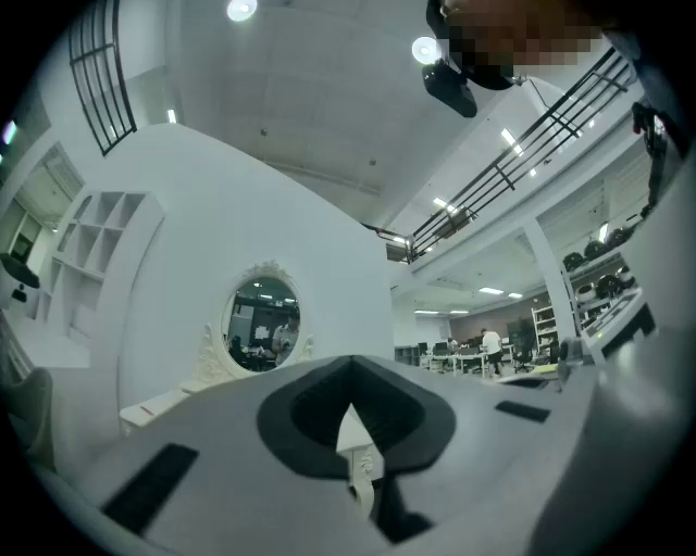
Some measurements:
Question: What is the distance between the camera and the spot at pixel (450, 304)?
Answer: 507.7 cm from the camera.

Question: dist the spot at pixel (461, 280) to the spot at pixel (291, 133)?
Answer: Straight line: 561.0 cm.

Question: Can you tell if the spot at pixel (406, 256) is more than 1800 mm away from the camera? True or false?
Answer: true

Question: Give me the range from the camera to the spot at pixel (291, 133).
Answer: The camera is 306.1 cm from the spot at pixel (291, 133).

